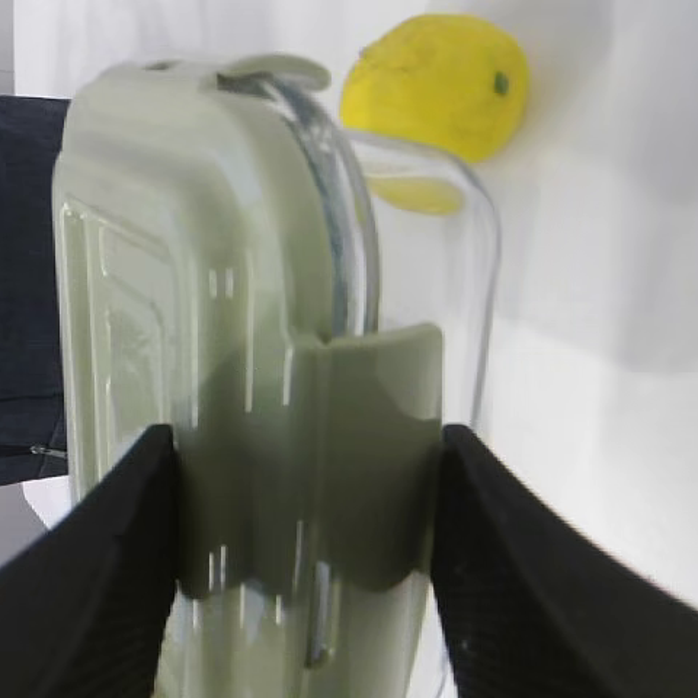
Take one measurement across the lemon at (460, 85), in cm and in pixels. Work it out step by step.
Actual span: about 5.4 cm
Endpoints: (361, 57), (525, 104)
Apparent span = sqrt((525 - 361)^2 + (104 - 57)^2) = 171 px
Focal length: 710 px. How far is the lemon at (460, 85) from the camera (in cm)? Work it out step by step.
Distance from the camera = focal length * actual span / apparent span = 710 * 5.4 / 171 = 22.4 cm
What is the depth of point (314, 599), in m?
0.10
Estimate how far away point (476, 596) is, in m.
0.09
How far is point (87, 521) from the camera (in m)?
0.09
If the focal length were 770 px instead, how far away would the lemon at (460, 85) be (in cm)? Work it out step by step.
Distance from the camera = focal length * actual span / apparent span = 770 * 5.4 / 171 = 24.3 cm
